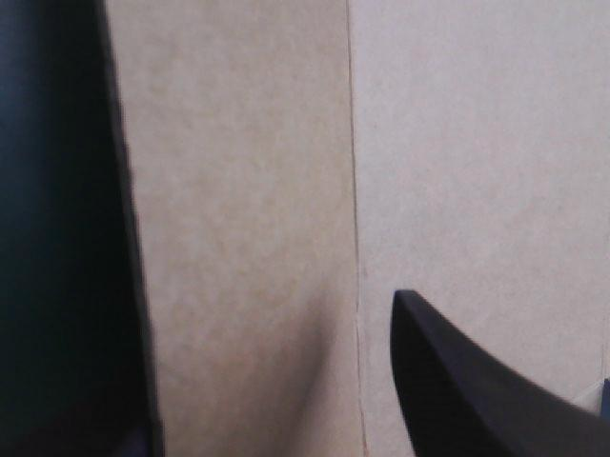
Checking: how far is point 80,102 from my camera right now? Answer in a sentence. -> From the viewpoint of this photo, point 80,102 is 11.7 centimetres away.
